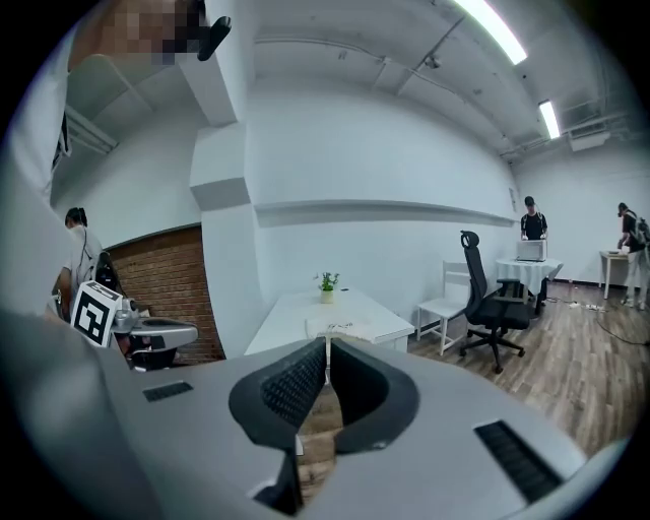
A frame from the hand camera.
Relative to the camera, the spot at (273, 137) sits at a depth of 1.06 meters.
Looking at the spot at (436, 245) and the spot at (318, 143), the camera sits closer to the spot at (318, 143).
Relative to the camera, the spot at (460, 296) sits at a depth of 1.44 meters.
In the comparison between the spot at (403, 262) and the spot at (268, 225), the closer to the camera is the spot at (268, 225).
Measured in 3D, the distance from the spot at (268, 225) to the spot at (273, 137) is 0.77 meters.
